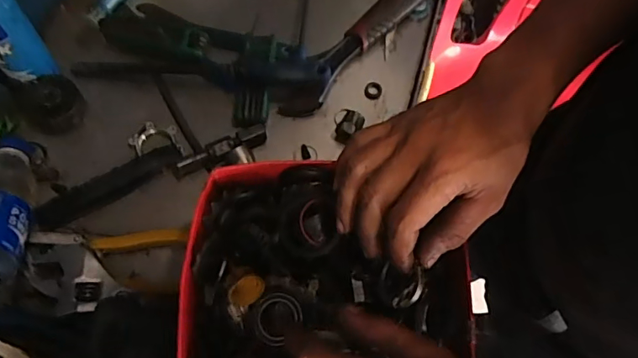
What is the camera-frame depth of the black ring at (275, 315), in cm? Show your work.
Edge pixels: (277, 290), (277, 347)
Physical span across the line of sight ≈ 4.1 cm
Apparent span = 347 - 290 = 57 px
Focal length ≈ 490 px
Distance = focal length * physical span / apparent span = 490 * 4.1 / 57 = 35.2 cm
